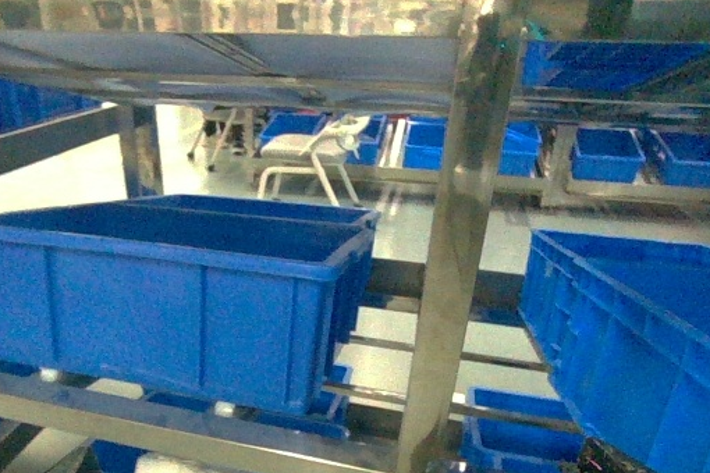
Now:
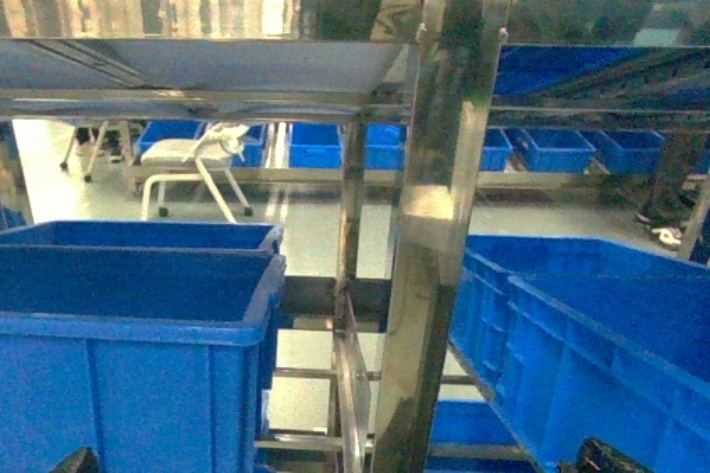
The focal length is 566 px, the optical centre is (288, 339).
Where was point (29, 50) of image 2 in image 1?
[179, 41]
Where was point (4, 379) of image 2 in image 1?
[137, 294]
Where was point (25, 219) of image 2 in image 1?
[157, 193]
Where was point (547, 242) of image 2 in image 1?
[647, 244]
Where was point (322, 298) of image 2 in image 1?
[412, 282]
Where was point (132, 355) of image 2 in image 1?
[234, 282]
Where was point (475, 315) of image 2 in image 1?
[549, 299]
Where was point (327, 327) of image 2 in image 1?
[413, 309]
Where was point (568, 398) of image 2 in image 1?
[608, 362]
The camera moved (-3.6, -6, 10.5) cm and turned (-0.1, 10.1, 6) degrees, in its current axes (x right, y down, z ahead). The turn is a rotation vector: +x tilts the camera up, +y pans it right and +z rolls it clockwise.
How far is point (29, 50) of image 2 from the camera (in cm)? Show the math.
Match in image 1: (179, 41)
Lens distortion: small
Without the rotation = (179, 41) rotated by (0.1, -10.1, -6) degrees = (37, 42)
Shift in x = 37 - 29 = 8 px, too small to triangulate
Depth ≈ 34.5 cm
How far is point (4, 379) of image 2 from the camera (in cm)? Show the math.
Match in image 1: (137, 294)
Lens distortion: small
Without the rotation = (137, 294) rotated by (0.1, -10.1, -6) degrees = (19, 313)
Shift in y = 313 - 379 = -66 px
Pixels from centre = 313 - 339 = -26 px
Depth = (focal length × move down - pixels from centre × move ahead) / shift = (566 × (-6) - (-26) × 10.5) / (-66) = (-3396 - (-273)) / (-66) = -3123 / (-66) = 47.3 cm
